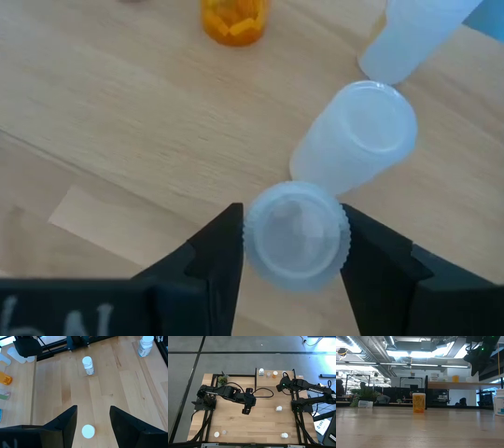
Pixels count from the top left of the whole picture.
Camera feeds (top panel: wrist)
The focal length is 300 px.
Which is closest to the camera between the shelf board at 103,111 and the translucent medicine bottle at 294,232? translucent medicine bottle
Tell me if the translucent medicine bottle at 294,232 is wider than 6 cm. No.
Where along the depth axis is the orange bottle at 232,18, counting from the camera? Measure in cm. Number only. 16.7
